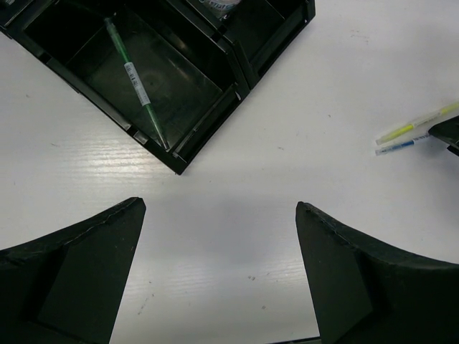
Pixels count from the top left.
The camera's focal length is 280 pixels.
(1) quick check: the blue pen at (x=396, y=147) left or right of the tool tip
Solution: Right
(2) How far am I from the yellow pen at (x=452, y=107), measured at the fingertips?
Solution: 41.0cm
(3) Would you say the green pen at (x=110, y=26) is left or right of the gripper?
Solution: Left
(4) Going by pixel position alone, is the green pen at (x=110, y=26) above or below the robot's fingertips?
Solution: Above
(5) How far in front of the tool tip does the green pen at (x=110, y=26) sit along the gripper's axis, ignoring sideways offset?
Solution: 23.0cm
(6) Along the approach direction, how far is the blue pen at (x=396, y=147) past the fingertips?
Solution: 18.5cm
